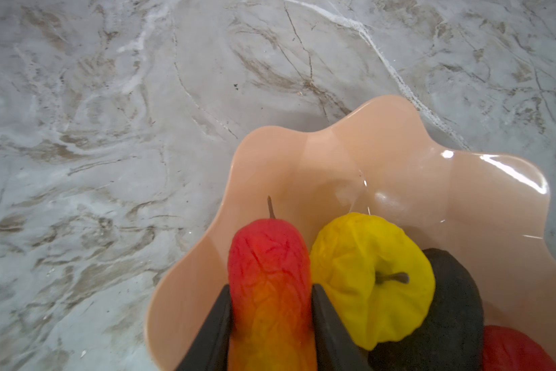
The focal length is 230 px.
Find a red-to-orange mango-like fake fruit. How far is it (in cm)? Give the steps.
Pixel: (269, 282)
Edge pixels: (230, 294), (310, 294)
Span in pixels = 310 - 230 = 80 px
True span ≈ 2.9 cm
Depth = focal length · true span / span in pixels = 230 · 2.9 / 80 = 8.3 cm
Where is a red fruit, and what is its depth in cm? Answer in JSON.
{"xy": [514, 351], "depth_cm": 12.7}
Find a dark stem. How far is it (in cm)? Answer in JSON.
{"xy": [397, 277], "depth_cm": 11.0}
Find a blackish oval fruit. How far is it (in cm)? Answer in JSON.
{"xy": [454, 303], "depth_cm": 12.9}
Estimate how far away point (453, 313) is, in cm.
12.7
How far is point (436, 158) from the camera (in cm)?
16.1
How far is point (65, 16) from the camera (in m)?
0.234
